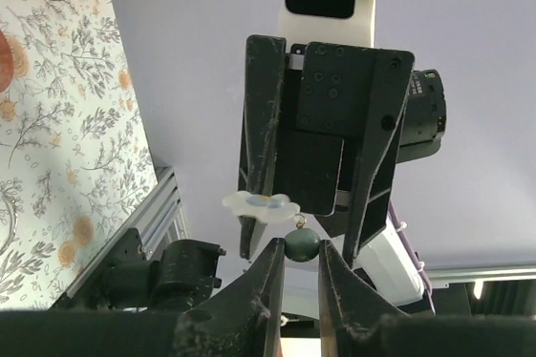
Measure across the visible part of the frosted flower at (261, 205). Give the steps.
Real size ≈ 1.1 cm
Edges: (260, 221), (262, 196)
Size in the image = √((262 − 260)² + (221 − 196)²) = 25 px
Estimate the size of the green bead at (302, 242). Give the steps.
Real size ≈ 1.3 cm
Edges: (302, 228), (302, 262)
Size in the image = 262 − 228 = 34 px
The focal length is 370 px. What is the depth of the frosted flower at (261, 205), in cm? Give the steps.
Depth = focal length × real size ÷ size in the image = 370 × 1.1 ÷ 25 = 16.3 cm
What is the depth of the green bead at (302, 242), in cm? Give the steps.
Depth = focal length × real size ÷ size in the image = 370 × 1.3 ÷ 34 = 14.1 cm
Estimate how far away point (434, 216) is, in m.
0.812
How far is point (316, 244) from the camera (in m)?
0.140
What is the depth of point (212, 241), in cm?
85.9
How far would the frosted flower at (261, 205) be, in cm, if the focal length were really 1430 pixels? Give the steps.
Depth = focal length × real size ÷ size in the image = 1430 × 1.1 ÷ 25 = 62.9 cm
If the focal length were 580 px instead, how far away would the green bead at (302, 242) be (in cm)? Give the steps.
Depth = focal length × real size ÷ size in the image = 580 × 1.3 ÷ 34 = 22.2 cm
